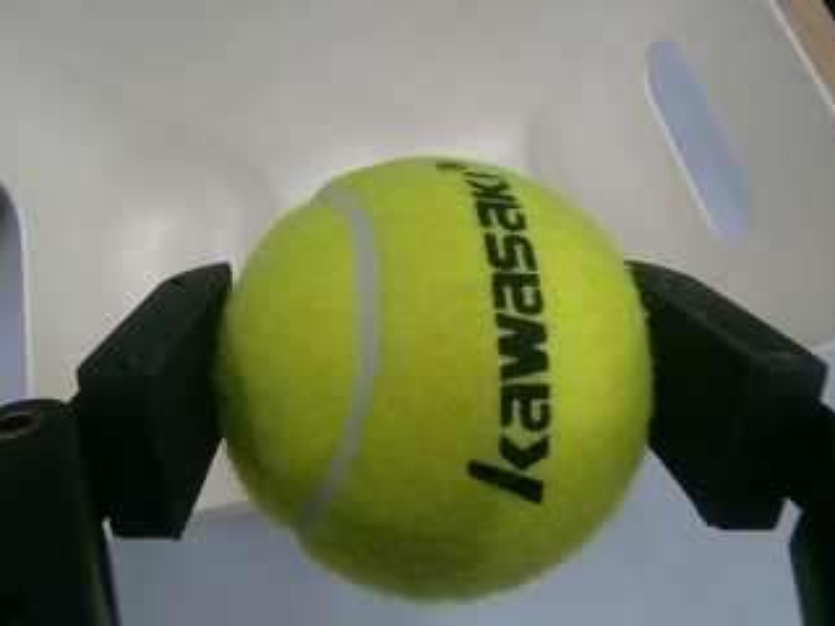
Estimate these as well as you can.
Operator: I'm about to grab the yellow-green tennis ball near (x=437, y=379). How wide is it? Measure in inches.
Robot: My estimate is 2.5in.
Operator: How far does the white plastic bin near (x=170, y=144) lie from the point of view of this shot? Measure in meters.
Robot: About 0.273m from the camera.
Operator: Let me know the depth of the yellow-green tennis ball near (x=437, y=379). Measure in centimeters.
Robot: Maybe 7.0cm.
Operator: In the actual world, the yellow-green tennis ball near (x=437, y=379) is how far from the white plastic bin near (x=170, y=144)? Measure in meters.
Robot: They're about 0.248m apart.
